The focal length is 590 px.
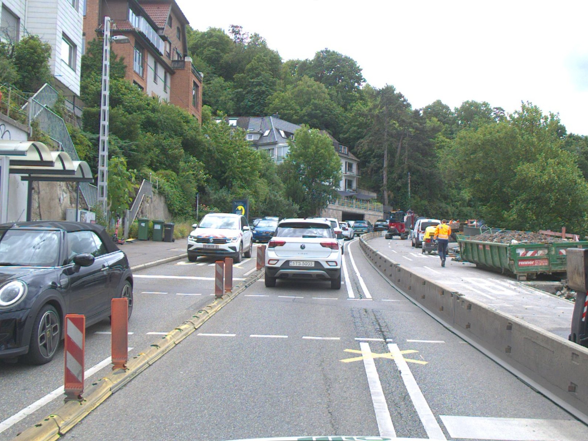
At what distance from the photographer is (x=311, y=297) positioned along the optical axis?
484 inches

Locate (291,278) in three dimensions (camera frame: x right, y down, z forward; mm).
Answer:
(-43, 1176, 12750)

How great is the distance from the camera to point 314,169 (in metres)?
74.5

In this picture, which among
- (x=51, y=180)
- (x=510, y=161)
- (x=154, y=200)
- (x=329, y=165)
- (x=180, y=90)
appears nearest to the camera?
(x=51, y=180)

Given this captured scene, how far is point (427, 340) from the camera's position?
7879mm

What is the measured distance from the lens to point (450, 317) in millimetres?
9103

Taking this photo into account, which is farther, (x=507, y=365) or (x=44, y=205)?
(x=44, y=205)

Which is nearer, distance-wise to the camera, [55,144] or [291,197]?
[55,144]

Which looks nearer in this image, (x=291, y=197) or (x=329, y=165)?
(x=291, y=197)

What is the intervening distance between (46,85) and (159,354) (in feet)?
77.5

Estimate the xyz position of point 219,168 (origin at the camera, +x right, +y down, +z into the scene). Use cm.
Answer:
(-631, -420, 5043)

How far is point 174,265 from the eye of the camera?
18932 mm

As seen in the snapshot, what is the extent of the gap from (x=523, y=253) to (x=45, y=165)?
13.0 metres

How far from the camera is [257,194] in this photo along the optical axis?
2154 inches

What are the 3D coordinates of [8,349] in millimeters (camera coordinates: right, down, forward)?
(-3253, 1399, 6878)

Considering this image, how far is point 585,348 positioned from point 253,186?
4659cm

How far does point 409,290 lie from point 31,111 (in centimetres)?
1614

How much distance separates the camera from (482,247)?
2019 cm

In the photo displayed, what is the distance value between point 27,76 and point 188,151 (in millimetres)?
20958

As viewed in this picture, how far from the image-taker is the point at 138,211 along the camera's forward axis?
3221cm

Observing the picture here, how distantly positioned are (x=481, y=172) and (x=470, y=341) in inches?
1441

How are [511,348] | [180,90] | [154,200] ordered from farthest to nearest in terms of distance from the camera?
1. [180,90]
2. [154,200]
3. [511,348]

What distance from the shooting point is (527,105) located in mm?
40428
